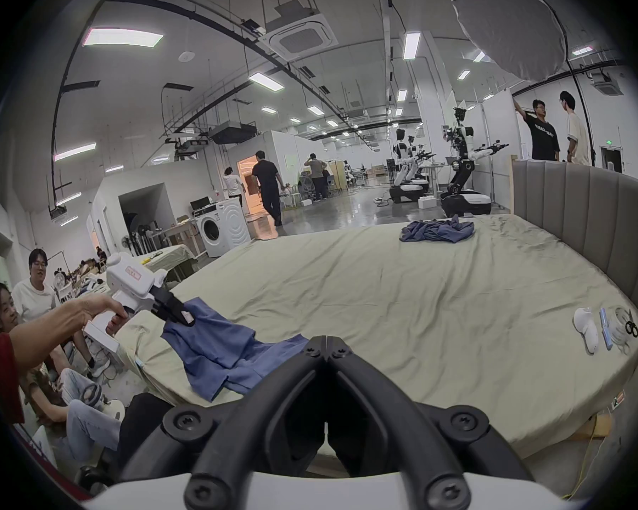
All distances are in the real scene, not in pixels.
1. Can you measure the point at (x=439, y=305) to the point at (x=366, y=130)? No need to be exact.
7946 millimetres
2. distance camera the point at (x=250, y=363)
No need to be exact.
363 millimetres
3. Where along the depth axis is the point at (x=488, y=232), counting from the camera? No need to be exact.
722 millimetres
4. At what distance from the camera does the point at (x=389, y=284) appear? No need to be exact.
572 millimetres
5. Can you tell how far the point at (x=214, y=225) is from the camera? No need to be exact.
2882 millimetres
